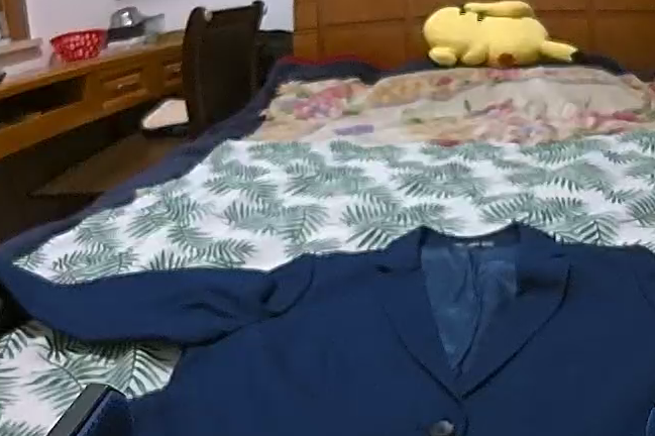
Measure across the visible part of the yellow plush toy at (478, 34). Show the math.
Real size ~ 37.7 cm
Edge pixels: (425, 37), (546, 31)
Size in the image = sqrt((546 - 425)**2 + (37 - 31)**2) = 121 px
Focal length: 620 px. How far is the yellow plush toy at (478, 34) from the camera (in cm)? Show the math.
Distance from the camera = focal length * real size / size in the image = 620 * 37.7 / 121 = 193.2 cm
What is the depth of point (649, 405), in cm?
42.4
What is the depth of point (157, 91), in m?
2.061
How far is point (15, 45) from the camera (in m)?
1.769
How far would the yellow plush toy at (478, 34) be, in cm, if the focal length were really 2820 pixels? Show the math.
Distance from the camera = focal length * real size / size in the image = 2820 * 37.7 / 121 = 878.6 cm
